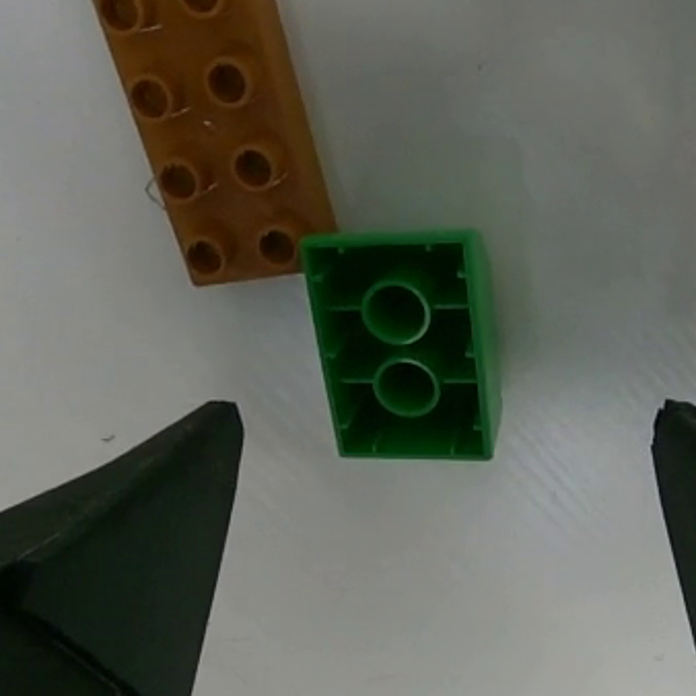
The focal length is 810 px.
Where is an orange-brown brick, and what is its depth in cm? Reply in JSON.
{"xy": [190, 17], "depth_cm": 14.6}
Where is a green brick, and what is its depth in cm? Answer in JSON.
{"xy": [400, 301], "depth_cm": 15.5}
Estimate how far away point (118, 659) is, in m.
0.10
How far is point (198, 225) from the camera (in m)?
0.16
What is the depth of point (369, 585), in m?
0.21
